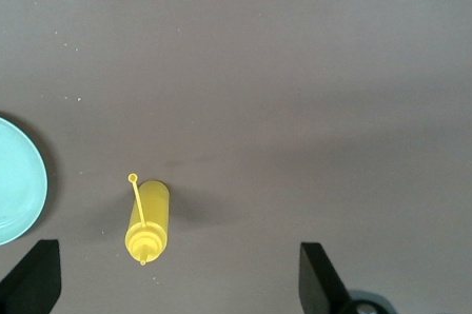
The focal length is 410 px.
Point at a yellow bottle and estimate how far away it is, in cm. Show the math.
Location: (148, 219)
Opposite edges: (131, 219), (169, 221)
Size in the image = √((169 − 131)² + (221 − 219)²) = 38 px
True size ≈ 4.6 cm
Depth = focal length × true size ÷ size in the image = 410 × 4.6 ÷ 38 = 49.6 cm
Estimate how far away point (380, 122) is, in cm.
60.4
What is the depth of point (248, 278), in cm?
63.3
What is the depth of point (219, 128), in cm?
58.7
